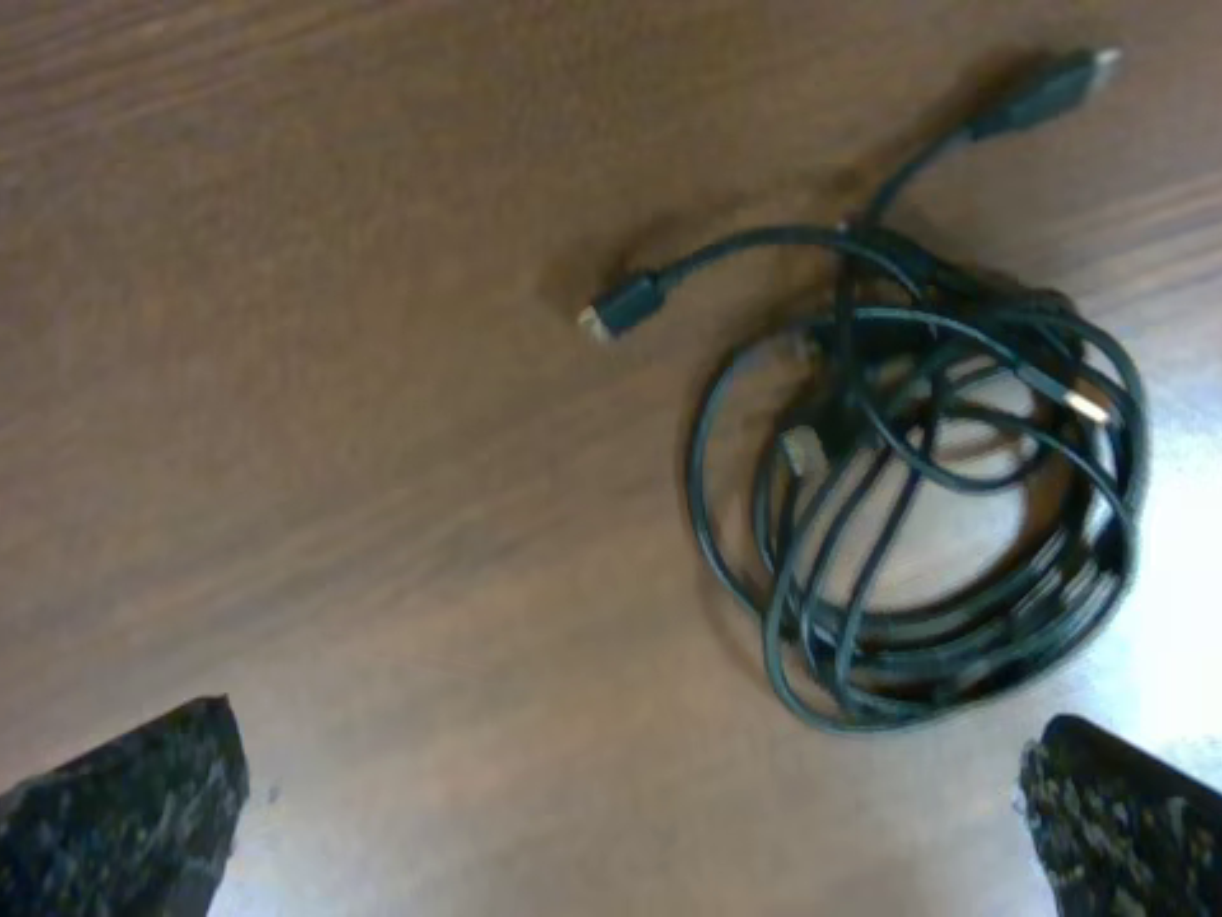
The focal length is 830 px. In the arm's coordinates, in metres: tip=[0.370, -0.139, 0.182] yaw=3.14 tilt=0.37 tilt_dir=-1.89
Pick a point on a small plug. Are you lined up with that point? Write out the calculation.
Small plug: pixel (1073, 77)
Going straight down, the gripper lands at: (587, 498)
Error right in the picture ≈ 0.160 m
Error up in the picture ≈ 0.140 m
Picture right, in the arm's axes = (cos(yaw), sin(yaw)) = (cos(3.14), sin(3.14)) = (-1.000, 0.002)
Picture up, in the arm's axes = (-sin(yaw), cos(yaw)) = (-0.002, -1.000)
Move = error right × picture right + error up × picture up = 0.160 × (-1.000, 0.002) + 0.140 × (-0.002, -1.000) = (-0.160, -0.140) m
Goal = tip + move = (0.370, -0.139) + (-0.160, -0.140) = (0.210, -0.279) m
Length of the move = √((-0.160)² + (-0.140)²) = 0.213 m
Lined up (within 0.02 m)? 0.213 ≥ 0.02, so no
